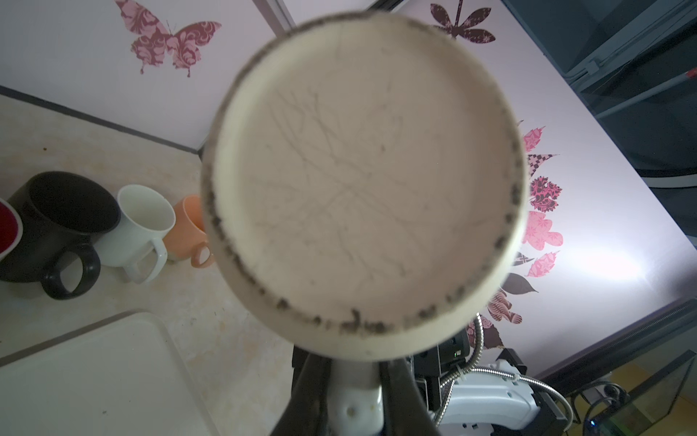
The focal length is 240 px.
As the crow flies, point (504, 331) to the handle near (354, 396) is seven hundred fifty-three millimetres.
From the camera's viewpoint, the closer of point (538, 59) and the handle near (354, 396) is the handle near (354, 396).
Measured point to point, point (268, 17) and point (538, 59) are six hundred ninety-six millimetres apart.
From the look of it, point (68, 357) is two hundred seventy-one millimetres from the camera.
The straight-line distance between point (566, 130) and point (68, 357) is one thousand three millimetres.
Looking at point (504, 331) and point (91, 233), what sits nearer the lens is point (91, 233).
